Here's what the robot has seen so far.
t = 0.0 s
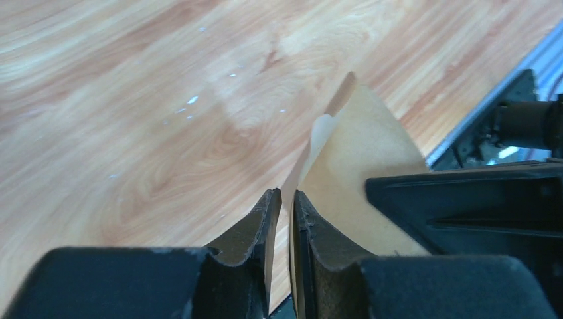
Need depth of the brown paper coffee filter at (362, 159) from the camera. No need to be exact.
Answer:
0.16 metres.
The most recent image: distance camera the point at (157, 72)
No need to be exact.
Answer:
0.21 metres.
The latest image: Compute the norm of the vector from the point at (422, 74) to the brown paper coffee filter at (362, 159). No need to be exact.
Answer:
0.24 metres.
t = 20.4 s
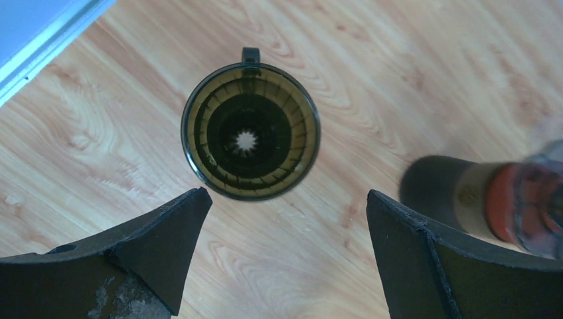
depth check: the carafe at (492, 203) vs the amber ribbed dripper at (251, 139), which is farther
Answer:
The amber ribbed dripper.
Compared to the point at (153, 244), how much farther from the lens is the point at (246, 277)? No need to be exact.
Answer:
0.20 metres.
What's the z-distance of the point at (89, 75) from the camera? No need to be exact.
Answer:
0.27 metres.
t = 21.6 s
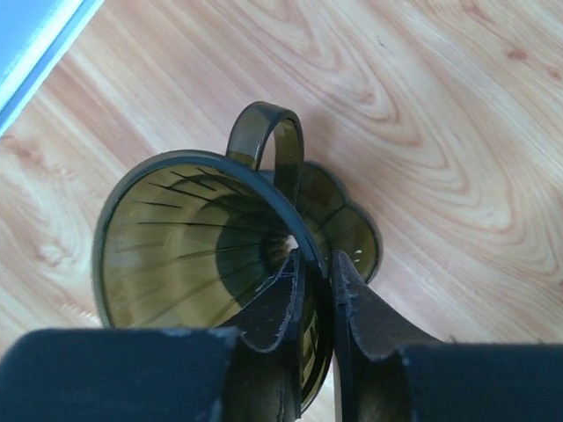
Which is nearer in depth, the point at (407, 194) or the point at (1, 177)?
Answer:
The point at (407, 194).
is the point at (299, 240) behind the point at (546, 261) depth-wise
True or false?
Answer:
False.
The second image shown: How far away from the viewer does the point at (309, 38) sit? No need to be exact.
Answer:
0.31 metres.
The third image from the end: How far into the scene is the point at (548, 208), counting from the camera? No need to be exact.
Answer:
0.11 metres.
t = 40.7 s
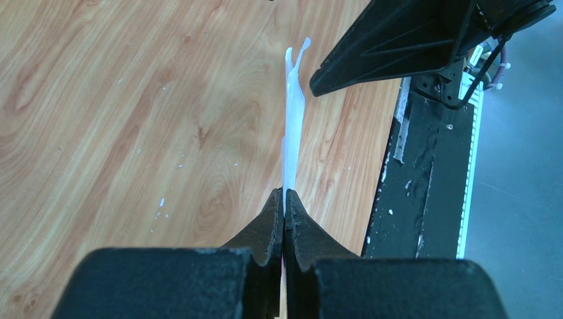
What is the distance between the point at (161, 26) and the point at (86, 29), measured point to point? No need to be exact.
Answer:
0.07 metres.
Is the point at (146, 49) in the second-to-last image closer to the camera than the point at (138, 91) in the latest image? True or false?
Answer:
True.
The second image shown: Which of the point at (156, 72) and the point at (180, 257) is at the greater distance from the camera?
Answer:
The point at (156, 72).
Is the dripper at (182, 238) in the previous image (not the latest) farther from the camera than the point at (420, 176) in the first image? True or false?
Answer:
True.
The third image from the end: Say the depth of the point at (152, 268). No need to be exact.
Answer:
0.09 metres.
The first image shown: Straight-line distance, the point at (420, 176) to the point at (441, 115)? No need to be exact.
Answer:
0.27 metres.
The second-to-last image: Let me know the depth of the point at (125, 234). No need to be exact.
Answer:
0.16 metres.
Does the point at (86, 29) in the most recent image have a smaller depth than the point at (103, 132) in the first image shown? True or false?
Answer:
False.
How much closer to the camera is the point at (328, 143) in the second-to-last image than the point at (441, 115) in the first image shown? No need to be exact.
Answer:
0.16 metres.
